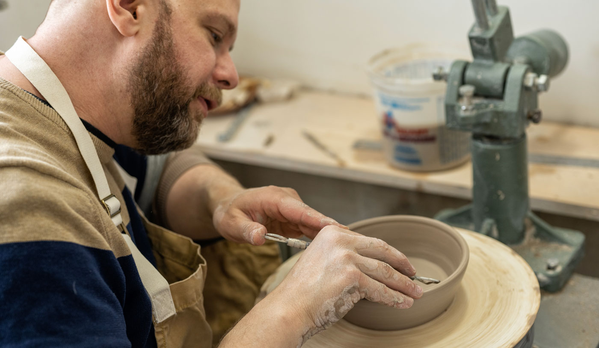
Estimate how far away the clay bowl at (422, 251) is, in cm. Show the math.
Edges: (345, 319), (466, 243)
Actual span ≈ 27.9 cm
Span in pixels = √((466 - 345)² + (319 - 243)²) = 143 px
Focal length ≈ 530 px
Distance from the camera = focal length · actual span / span in pixels = 530 · 27.9 / 143 = 103.4 cm
